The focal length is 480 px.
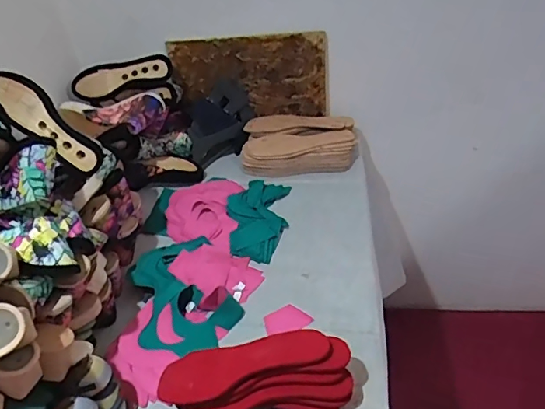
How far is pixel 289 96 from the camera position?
116.0 cm

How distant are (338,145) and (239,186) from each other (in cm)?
23.9

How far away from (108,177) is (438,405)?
1100mm

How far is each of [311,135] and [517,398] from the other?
3.079 feet

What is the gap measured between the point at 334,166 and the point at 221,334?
46.0 cm

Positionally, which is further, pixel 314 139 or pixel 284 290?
pixel 314 139

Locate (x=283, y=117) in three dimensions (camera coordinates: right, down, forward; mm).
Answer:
(26, -207, 1158)

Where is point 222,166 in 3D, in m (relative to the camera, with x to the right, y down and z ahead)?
(-0.121, -0.091, 1.168)

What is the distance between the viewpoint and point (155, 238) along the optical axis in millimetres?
1000

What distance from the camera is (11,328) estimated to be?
0.531 meters

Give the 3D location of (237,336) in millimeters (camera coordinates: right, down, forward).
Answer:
(-58, 217, 794)

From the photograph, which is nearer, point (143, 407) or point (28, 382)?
point (28, 382)

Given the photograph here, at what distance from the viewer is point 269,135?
1139 mm

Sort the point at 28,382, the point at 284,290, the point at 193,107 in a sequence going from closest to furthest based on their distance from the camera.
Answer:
the point at 28,382, the point at 284,290, the point at 193,107

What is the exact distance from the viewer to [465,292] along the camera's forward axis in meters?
1.558

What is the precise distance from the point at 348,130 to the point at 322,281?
39.4cm

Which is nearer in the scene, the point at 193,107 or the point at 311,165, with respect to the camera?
the point at 311,165

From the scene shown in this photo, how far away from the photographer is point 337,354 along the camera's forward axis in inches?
26.38

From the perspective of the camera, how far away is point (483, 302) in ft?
5.203

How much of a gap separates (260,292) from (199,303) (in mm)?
110

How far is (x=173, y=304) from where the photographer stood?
824 millimetres

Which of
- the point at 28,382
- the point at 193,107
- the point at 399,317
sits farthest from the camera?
the point at 399,317

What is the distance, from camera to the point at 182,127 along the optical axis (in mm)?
1159
